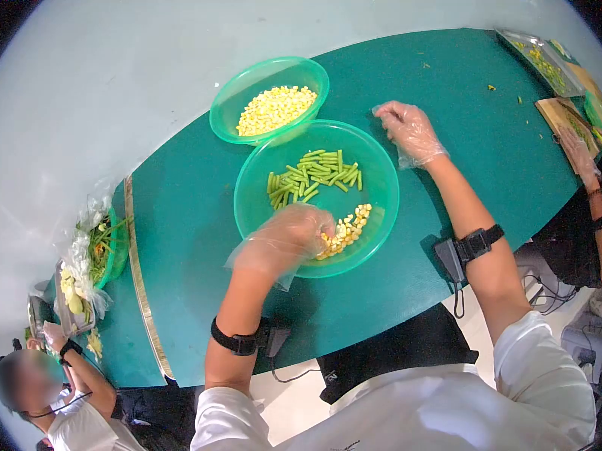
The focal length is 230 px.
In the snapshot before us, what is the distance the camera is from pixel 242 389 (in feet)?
0.91

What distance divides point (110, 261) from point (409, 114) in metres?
0.67

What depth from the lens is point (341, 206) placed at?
1.228 ft

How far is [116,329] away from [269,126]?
0.67 m

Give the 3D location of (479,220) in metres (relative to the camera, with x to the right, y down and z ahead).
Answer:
(0.256, -0.012, 0.261)

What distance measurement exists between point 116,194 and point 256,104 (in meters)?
0.50

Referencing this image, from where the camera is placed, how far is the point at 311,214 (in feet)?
0.96

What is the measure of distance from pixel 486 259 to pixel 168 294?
593 millimetres

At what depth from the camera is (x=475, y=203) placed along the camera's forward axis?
269 mm

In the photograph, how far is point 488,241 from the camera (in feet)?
0.81

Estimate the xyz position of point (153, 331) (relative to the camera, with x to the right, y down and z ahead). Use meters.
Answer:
(-0.352, 0.245, 0.421)

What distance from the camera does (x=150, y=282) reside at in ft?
1.47

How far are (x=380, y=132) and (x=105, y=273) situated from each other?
680 mm

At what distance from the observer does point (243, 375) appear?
10.80 inches

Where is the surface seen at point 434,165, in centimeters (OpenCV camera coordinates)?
(20.5, -9.5, 30.6)

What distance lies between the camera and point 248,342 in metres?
0.27

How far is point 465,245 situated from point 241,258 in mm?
309

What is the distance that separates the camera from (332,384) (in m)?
0.39
